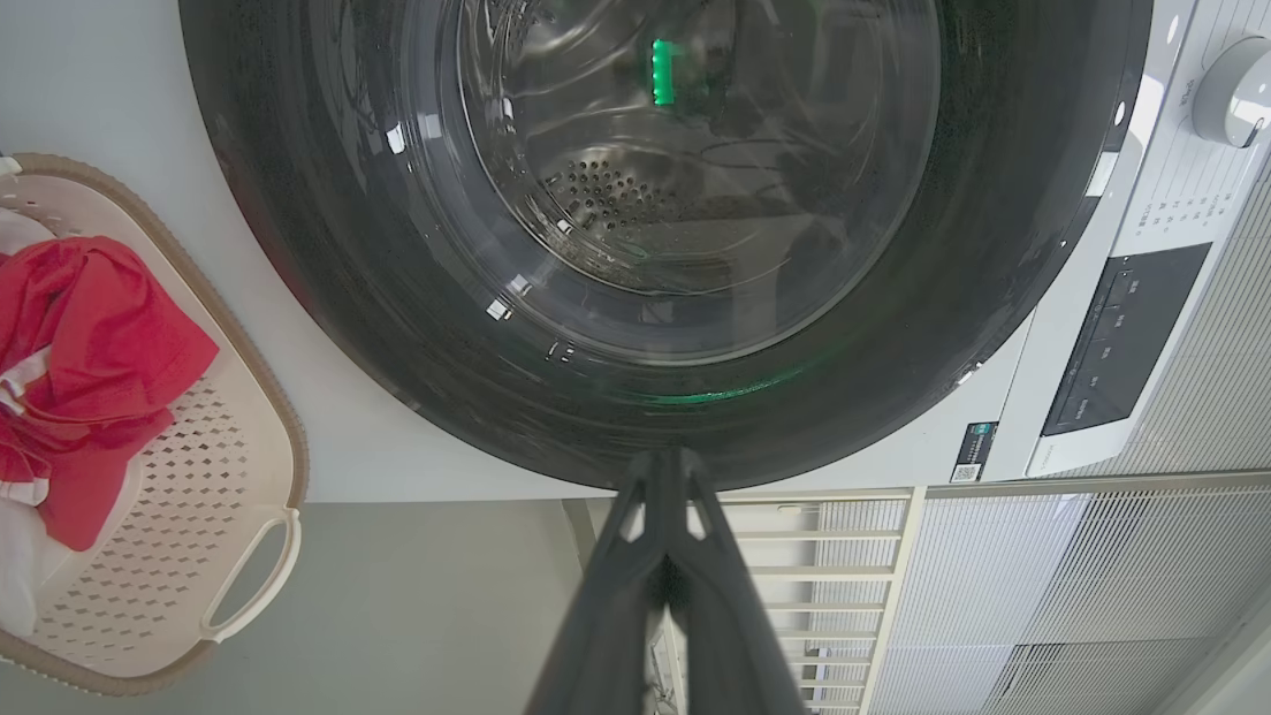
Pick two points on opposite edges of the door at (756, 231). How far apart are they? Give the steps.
Real size ≈ 48.4 cm
Edge pixels: (252, 231), (1081, 231)
Size in the image = 1081 - 252 = 829 px
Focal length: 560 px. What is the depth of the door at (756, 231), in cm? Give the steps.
Depth = focal length · real size / size in the image = 560 · 48.4 / 829 = 32.7 cm
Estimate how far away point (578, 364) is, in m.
0.396
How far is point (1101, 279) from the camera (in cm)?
37.2
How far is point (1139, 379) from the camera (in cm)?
42.8
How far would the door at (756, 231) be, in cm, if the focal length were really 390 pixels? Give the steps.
Depth = focal length · real size / size in the image = 390 · 48.4 / 829 = 22.8 cm
